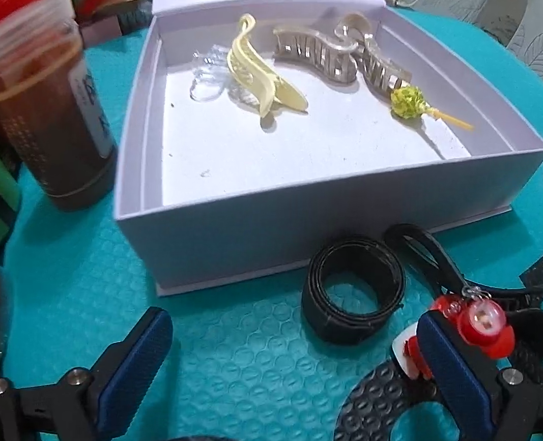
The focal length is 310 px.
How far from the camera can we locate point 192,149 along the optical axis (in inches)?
7.50

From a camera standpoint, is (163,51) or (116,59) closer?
(163,51)

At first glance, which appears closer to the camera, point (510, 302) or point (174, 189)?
point (510, 302)

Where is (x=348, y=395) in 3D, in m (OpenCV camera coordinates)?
(0.031, 0.074, 0.113)

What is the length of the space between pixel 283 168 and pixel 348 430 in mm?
142

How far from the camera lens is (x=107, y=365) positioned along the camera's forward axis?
0.244 ft

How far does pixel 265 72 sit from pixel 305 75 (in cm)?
6.5

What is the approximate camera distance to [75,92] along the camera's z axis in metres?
0.12

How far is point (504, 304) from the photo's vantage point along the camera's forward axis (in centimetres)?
11.7

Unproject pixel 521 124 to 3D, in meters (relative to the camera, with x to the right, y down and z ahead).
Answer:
(0.154, -0.061, 0.141)

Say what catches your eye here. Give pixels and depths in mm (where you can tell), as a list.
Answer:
- green flower pin (406,103): 199 mm
- open white box (318,202): 112 mm
- red flower clip (478,326): 94 mm
- cream hair clip (256,76): 197 mm
- clear clip (205,80)
- black ring band (351,296)

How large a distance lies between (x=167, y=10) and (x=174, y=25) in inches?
0.62

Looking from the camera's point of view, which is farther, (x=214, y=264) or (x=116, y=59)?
(x=116, y=59)

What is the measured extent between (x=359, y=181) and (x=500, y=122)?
5.50 inches

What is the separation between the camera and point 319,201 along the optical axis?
0.364 feet

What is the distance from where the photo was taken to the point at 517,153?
0.12m

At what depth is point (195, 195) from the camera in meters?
0.17

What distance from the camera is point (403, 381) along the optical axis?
11.5 cm
